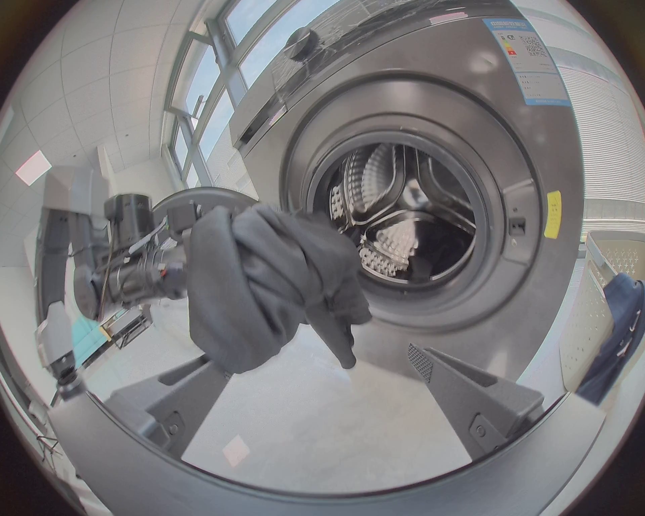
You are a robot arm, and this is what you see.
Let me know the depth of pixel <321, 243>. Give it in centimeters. 11.6 centimeters
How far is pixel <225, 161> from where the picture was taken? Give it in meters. 1.672 meters
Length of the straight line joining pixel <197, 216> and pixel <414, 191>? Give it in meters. 0.501 meters
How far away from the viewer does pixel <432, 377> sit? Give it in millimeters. 70 millimeters
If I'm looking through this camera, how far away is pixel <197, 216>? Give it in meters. 0.157 meters
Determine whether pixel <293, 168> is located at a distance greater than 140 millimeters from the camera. yes
